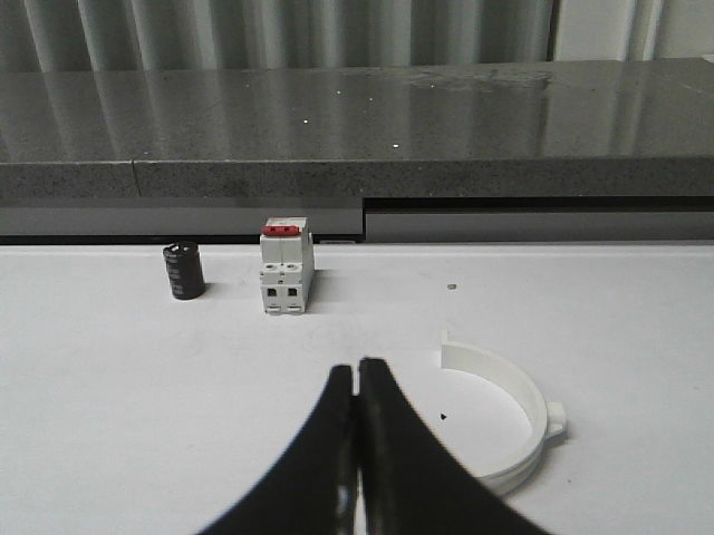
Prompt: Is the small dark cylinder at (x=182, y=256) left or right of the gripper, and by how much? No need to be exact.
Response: Left by 16 centimeters

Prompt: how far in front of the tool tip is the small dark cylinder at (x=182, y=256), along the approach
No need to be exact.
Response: 35 centimeters

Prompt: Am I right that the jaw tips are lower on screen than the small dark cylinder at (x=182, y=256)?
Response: Yes

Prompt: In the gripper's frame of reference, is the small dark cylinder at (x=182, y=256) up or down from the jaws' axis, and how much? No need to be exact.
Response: Down by 10 centimeters

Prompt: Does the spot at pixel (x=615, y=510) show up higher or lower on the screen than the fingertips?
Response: Lower

